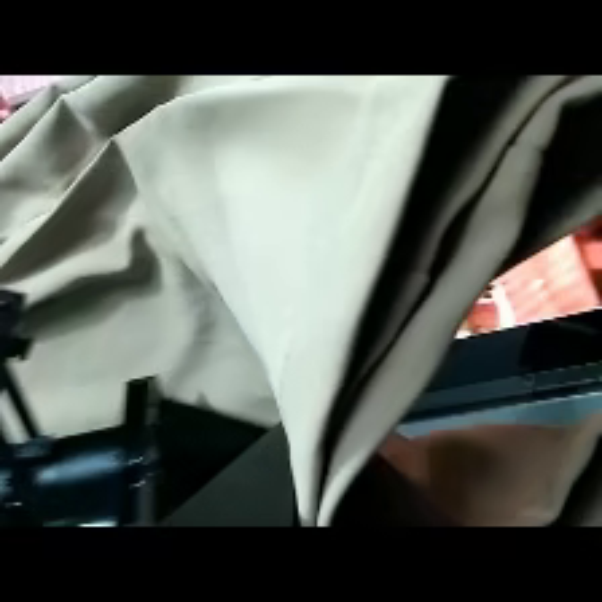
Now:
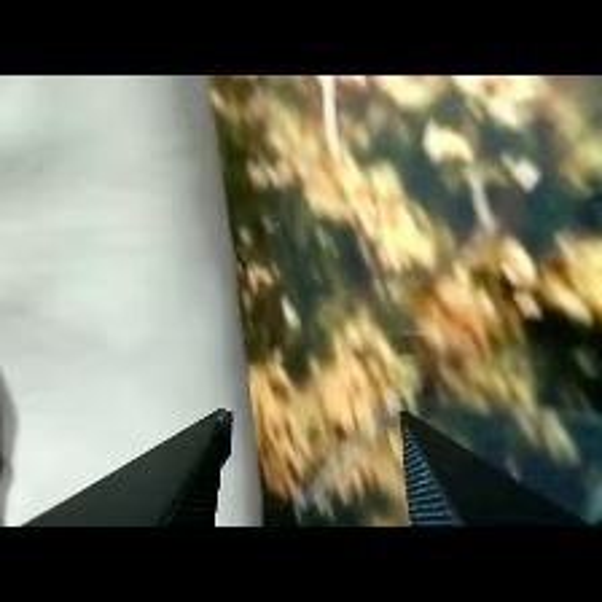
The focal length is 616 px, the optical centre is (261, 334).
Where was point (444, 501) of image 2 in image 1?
on the gripper
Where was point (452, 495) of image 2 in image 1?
on the gripper
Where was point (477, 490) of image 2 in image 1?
on the gripper
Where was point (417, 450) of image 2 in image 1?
on the gripper
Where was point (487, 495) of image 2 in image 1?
on the gripper
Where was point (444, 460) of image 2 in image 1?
on the gripper
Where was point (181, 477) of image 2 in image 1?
on the gripper
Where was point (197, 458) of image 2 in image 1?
on the gripper
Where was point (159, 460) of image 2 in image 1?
on the gripper
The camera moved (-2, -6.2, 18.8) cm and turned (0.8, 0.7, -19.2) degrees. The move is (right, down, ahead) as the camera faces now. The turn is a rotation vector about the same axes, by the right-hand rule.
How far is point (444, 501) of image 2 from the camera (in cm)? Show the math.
In image 1: it moves with the camera, so can't triangulate
Estimated depth ≈ 12.5 cm
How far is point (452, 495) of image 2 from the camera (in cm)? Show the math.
In image 1: it moves with the camera, so can't triangulate
Estimated depth ≈ 12.0 cm
